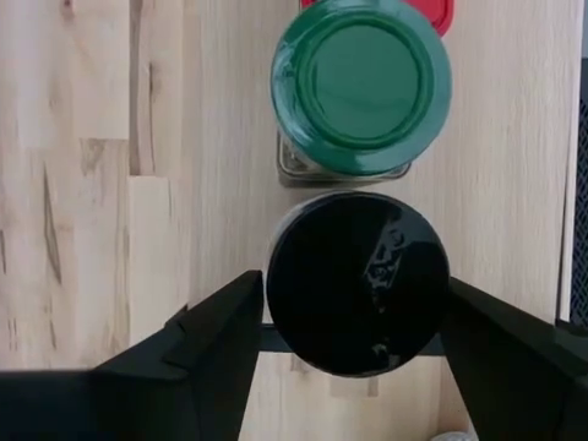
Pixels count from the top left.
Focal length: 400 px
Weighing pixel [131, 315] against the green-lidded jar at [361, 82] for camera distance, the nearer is the green-lidded jar at [361, 82].
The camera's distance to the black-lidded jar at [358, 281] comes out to 9.2 cm.
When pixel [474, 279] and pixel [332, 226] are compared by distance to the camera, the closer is pixel [332, 226].
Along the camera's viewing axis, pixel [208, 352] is 6.5 cm out.
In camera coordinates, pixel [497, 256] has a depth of 20.4 cm.
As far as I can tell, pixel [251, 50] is 20.0 cm from the camera.
